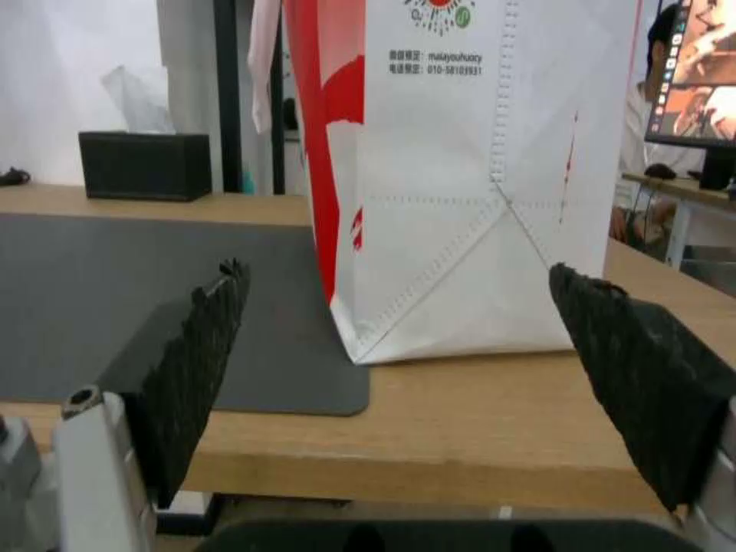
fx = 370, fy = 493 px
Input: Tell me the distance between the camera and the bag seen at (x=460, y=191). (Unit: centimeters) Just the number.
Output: 23.9
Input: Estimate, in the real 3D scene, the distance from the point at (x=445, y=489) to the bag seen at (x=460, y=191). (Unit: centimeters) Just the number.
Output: 13.4
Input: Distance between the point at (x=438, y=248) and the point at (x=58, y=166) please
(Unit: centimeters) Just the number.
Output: 97.1
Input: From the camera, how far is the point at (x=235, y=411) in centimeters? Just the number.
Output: 21.8
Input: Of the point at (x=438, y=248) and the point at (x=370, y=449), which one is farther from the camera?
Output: point at (x=438, y=248)
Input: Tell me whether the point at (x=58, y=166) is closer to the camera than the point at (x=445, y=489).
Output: no
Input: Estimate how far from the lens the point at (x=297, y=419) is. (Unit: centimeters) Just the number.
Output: 21.2
